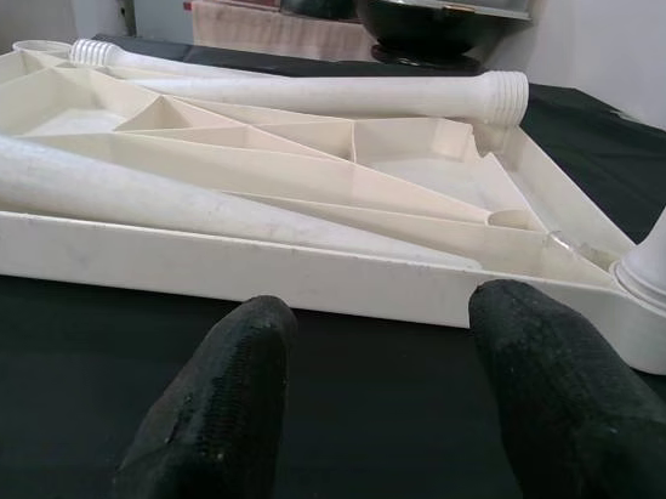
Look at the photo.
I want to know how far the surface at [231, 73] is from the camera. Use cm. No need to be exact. Estimated at 46 centimetres.
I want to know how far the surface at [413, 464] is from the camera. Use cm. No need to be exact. Estimated at 17 centimetres.
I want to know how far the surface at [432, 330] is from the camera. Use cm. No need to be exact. Estimated at 24 centimetres.
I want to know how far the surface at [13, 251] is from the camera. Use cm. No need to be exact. Estimated at 22 centimetres.
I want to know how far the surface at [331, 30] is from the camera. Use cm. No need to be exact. Estimated at 117 centimetres.
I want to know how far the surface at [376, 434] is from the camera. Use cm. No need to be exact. Estimated at 19 centimetres.
